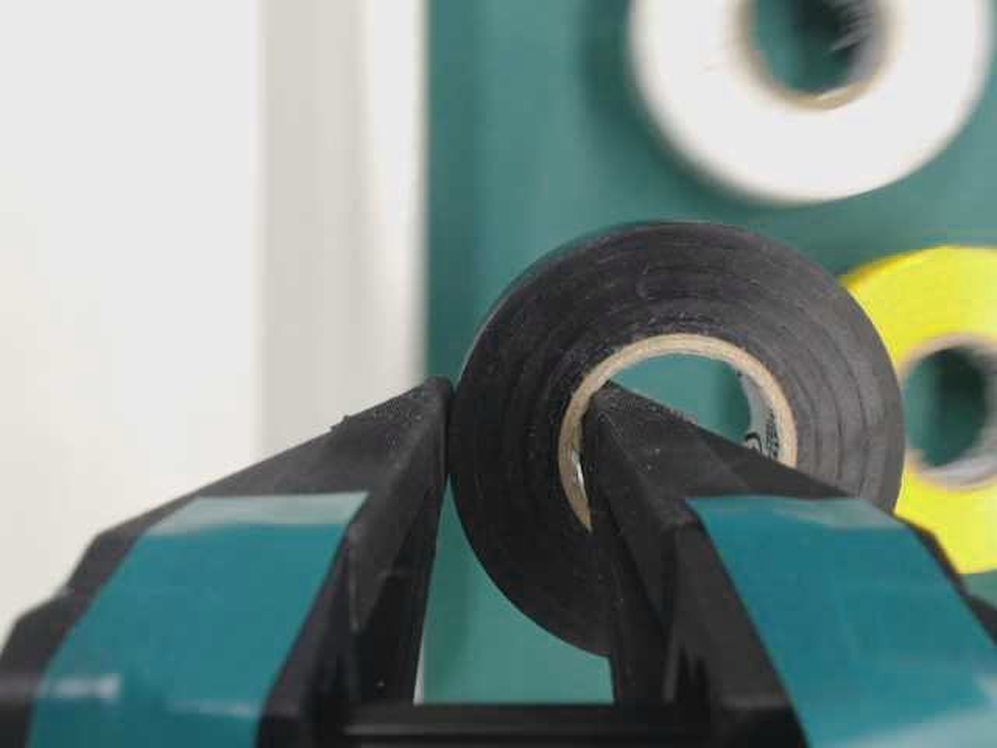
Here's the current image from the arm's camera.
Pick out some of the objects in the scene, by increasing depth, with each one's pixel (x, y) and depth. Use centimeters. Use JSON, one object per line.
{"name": "white tape roll", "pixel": [700, 72], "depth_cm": 21.9}
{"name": "yellow tape roll", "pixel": [921, 304], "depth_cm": 22.3}

